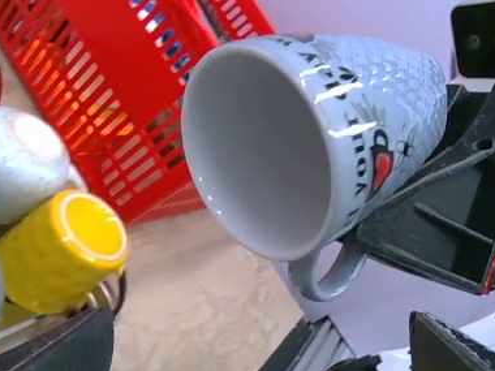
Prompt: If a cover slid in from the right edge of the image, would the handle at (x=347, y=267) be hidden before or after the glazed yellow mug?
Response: before

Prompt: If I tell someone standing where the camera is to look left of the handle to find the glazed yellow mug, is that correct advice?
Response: yes

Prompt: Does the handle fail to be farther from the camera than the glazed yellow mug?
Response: yes

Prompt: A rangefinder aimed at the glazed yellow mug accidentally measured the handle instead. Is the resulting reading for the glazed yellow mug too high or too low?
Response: too low

